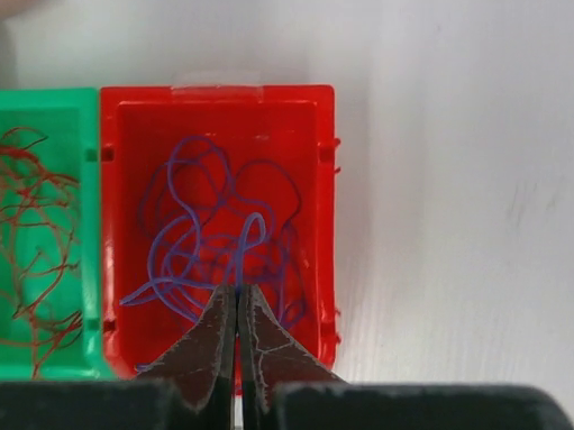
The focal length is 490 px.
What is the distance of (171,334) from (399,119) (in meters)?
0.203

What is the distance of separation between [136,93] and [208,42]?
10.0cm

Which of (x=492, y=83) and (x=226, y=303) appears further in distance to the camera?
(x=492, y=83)

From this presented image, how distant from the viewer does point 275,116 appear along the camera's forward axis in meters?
0.266

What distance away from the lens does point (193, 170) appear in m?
0.315

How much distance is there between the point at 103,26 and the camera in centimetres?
32.0

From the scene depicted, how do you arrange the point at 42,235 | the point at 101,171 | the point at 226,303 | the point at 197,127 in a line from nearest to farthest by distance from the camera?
the point at 226,303, the point at 101,171, the point at 197,127, the point at 42,235

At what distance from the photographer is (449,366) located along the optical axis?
0.326 m

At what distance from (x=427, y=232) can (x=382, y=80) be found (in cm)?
10.3

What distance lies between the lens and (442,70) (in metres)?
0.325

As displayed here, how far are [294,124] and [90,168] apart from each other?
0.114m

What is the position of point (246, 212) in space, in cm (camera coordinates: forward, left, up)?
(31.9, 2.7, 0.1)

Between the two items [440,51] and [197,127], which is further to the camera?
[440,51]

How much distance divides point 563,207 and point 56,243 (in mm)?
332

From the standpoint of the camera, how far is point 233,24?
0.322m

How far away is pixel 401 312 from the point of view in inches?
12.80

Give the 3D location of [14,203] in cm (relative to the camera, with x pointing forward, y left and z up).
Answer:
(30.2, 17.8, 0.7)

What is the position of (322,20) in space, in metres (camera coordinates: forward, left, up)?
(0.323, -0.022, 0.125)

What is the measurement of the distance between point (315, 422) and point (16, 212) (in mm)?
327

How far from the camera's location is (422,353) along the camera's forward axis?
1.068 ft

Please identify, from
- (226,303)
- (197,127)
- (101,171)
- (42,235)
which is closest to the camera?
(226,303)

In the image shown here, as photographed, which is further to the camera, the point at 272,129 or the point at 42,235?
the point at 42,235

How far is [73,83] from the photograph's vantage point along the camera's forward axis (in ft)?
1.050
